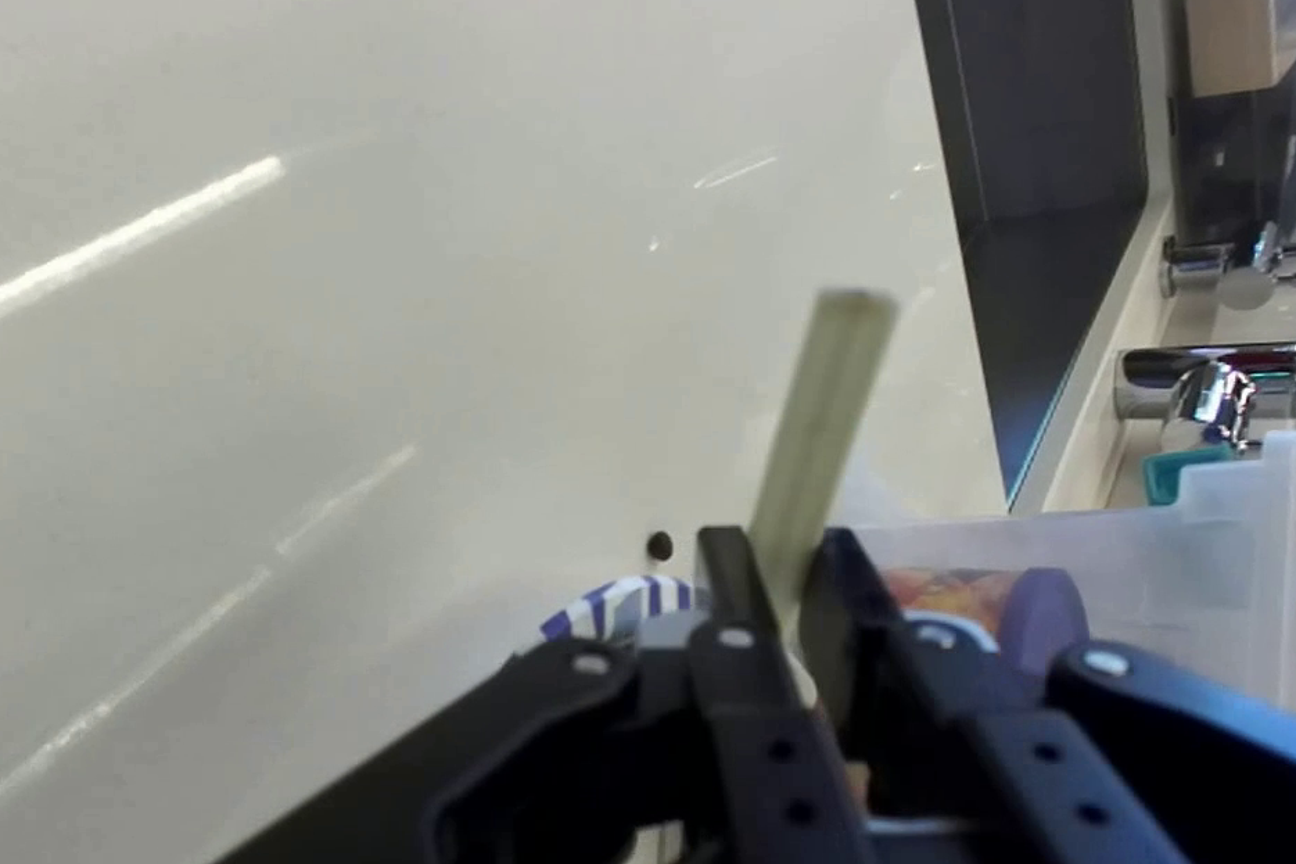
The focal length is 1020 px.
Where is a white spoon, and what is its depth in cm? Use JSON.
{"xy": [824, 418], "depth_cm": 15.3}
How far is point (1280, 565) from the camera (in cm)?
25.0
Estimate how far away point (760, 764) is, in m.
0.095
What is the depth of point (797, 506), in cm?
15.9
